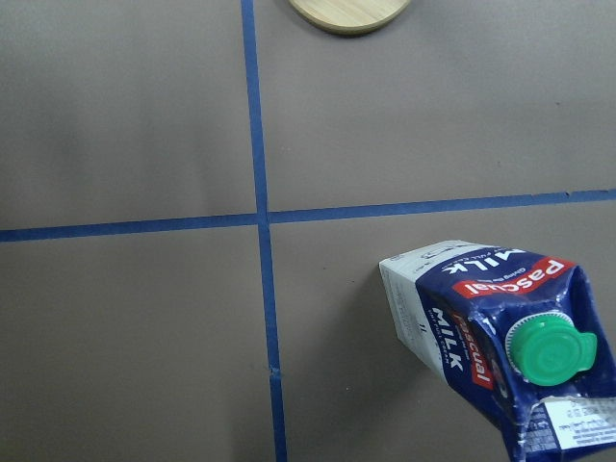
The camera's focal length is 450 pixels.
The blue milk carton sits 0.201 m from the camera.
